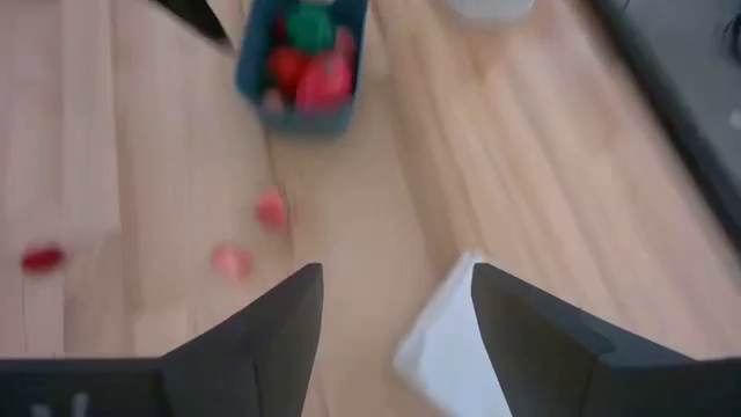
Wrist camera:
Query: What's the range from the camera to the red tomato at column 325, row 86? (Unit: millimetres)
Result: Roughly 322 mm.
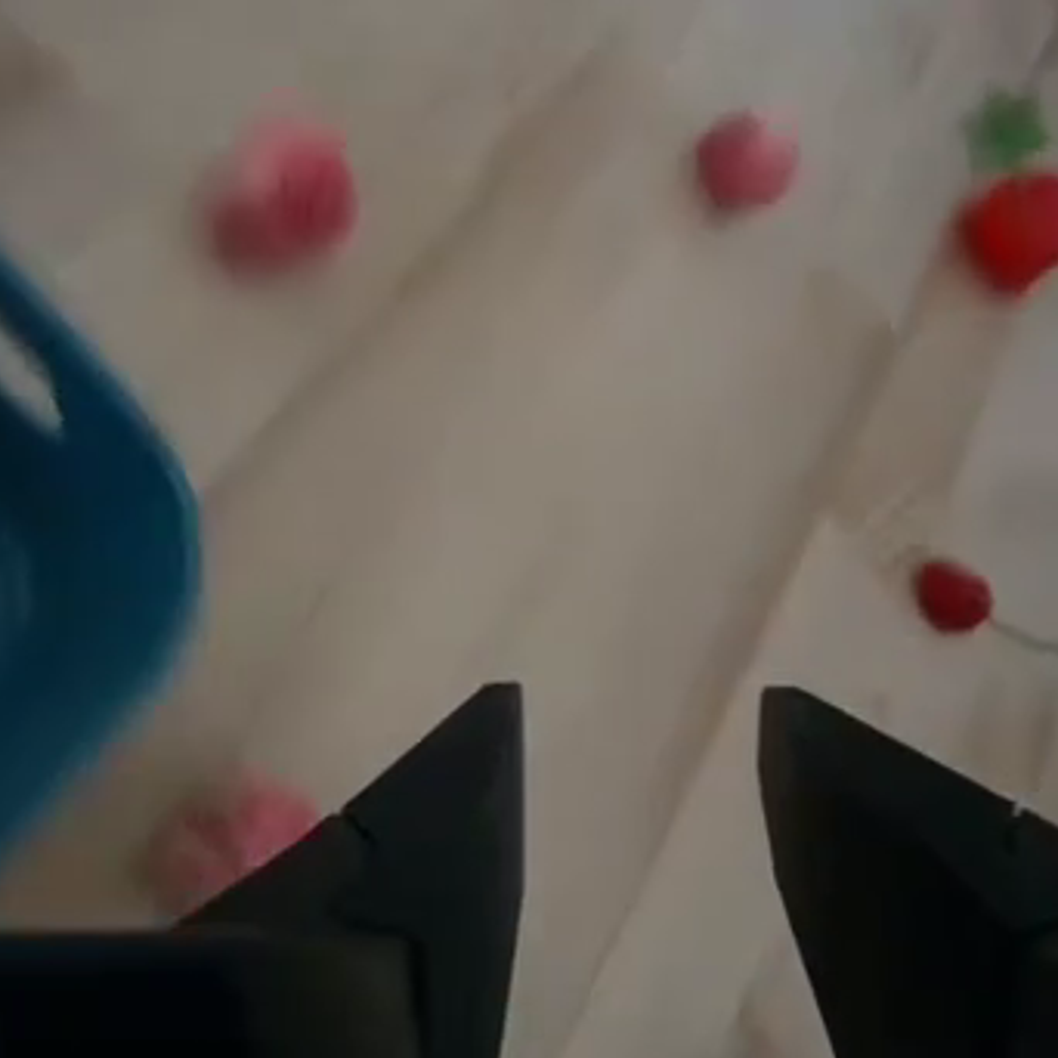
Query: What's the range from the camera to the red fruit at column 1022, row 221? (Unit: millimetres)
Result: Roughly 362 mm.
